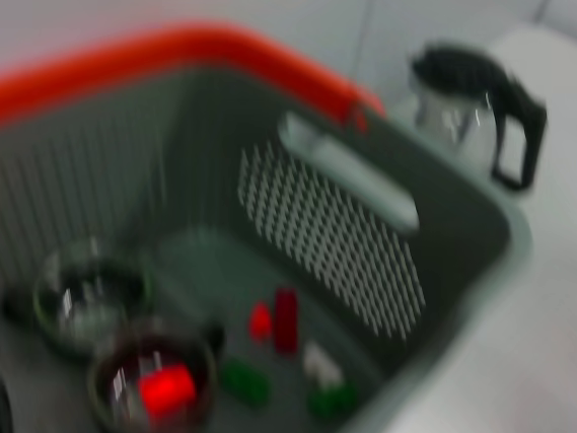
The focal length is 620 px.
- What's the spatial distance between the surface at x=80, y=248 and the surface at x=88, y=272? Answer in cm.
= 2
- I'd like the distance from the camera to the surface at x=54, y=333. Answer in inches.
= 16
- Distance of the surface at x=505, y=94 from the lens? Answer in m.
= 0.50
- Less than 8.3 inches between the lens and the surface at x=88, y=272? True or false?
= false
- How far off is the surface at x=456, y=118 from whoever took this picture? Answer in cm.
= 53
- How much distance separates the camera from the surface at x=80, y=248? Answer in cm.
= 44
